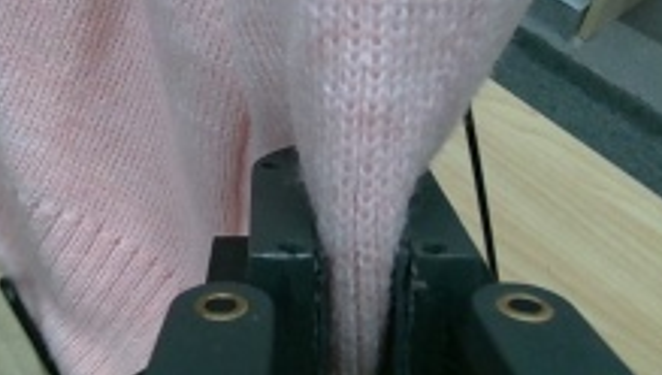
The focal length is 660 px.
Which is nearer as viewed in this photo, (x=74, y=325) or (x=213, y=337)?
(x=213, y=337)

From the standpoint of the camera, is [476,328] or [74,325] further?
[74,325]

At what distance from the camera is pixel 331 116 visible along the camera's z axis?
8.0cm

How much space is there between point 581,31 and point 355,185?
1528 mm

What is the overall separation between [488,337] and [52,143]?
0.447 feet

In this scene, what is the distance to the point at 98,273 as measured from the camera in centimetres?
18.2

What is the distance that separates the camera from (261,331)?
67mm

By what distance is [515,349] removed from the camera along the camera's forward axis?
0.222ft

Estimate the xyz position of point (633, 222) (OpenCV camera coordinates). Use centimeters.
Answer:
(18.2, 2.1, 41.5)

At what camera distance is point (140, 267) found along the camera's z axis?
0.183 metres

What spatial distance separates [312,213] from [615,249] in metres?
0.356

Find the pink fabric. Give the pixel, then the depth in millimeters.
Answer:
(352, 173), 82 millimeters

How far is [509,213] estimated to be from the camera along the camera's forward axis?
409 mm

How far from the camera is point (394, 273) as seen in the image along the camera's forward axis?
0.087 meters

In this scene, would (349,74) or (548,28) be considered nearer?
(349,74)

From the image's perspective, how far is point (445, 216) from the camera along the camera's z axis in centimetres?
9.0

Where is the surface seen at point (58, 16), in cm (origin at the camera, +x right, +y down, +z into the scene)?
(-6.8, -4.3, 15.7)

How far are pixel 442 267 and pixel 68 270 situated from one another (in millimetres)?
133
